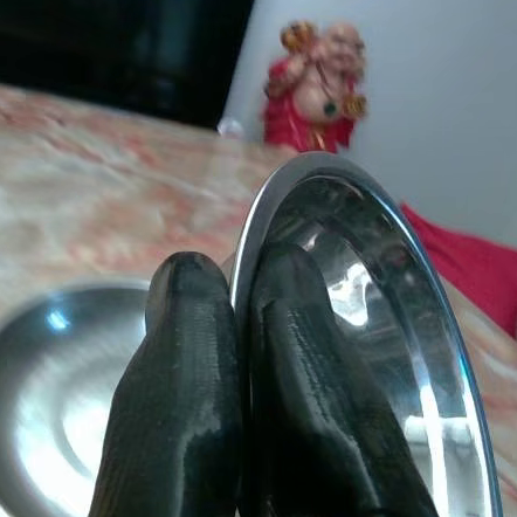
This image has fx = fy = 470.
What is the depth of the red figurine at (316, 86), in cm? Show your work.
Physical size: about 26.5 cm
Endpoints: (265, 85), (354, 88)
Size in the image = sqrt((354 - 265)^2 + (88 - 85)^2) = 89 px
Distance = focal length * physical size / size in the image = 470 * 26.5 / 89 = 139.9 cm
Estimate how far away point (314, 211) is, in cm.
15.2
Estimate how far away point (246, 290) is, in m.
0.088
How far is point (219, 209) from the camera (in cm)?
57.9
